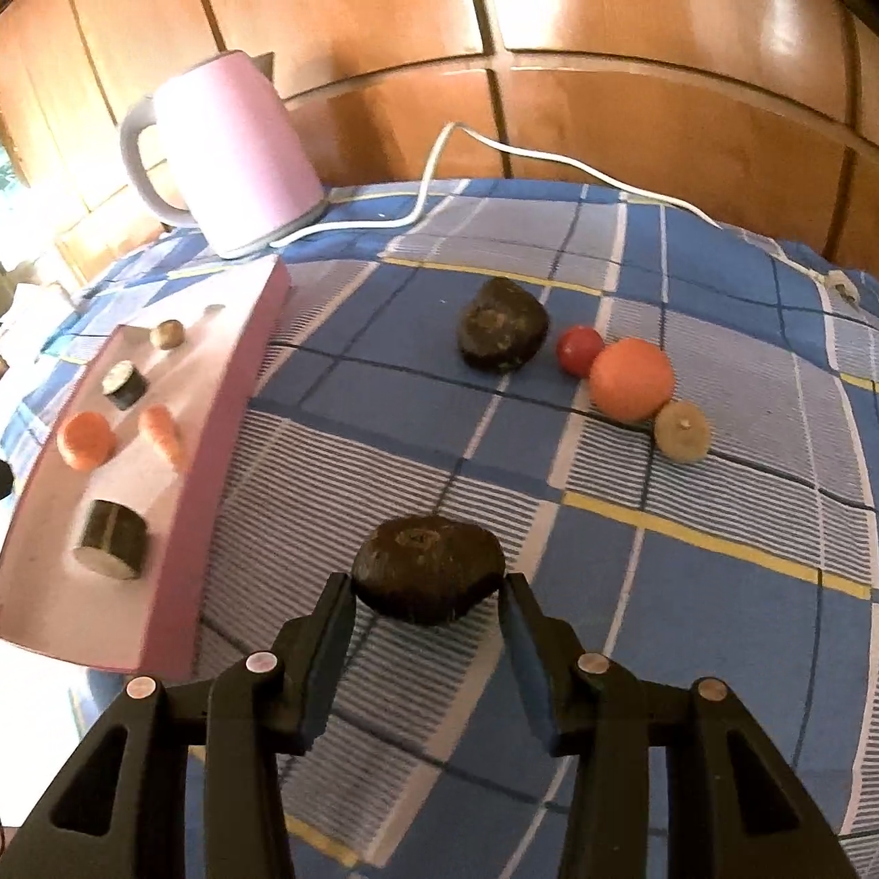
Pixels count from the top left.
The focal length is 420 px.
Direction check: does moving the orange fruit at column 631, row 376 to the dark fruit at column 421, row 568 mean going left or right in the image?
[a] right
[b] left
b
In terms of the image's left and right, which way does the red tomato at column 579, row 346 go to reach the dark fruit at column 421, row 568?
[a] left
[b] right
a
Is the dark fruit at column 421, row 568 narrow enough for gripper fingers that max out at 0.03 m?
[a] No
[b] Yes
a
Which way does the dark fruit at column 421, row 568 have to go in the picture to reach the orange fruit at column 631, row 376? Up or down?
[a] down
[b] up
b
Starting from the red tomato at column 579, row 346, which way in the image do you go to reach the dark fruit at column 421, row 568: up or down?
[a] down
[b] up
a
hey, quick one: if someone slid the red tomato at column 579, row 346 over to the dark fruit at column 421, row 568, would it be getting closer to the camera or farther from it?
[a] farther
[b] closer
b
